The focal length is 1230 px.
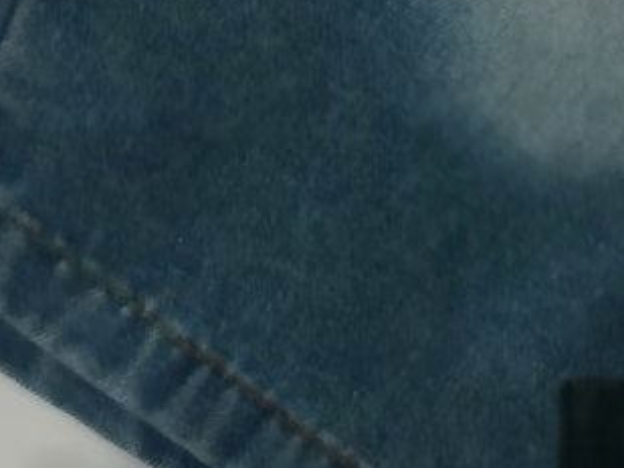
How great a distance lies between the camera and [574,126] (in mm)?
252

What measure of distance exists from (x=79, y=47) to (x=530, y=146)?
0.091m

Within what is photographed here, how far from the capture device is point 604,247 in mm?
257

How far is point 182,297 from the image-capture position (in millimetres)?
251

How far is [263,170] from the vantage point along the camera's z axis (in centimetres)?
24.9

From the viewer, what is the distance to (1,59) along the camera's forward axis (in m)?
0.239

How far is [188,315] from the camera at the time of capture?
0.824 ft

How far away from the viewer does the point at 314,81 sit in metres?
0.247

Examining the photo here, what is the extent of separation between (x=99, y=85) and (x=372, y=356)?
7.7 centimetres

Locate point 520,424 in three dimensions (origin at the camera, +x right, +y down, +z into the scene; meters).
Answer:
(0.044, 0.041, 0.261)

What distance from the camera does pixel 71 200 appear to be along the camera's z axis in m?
0.245

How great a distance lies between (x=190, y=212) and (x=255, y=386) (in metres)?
0.038

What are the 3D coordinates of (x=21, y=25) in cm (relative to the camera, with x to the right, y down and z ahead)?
(-5.4, -4.0, 24.0)

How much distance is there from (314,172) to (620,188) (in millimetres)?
64

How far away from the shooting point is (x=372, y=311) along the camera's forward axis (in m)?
0.255

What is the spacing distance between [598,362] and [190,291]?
0.087 metres

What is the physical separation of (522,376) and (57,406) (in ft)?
0.310

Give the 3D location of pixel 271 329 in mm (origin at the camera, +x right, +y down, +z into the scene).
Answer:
(-8, 20, 254)
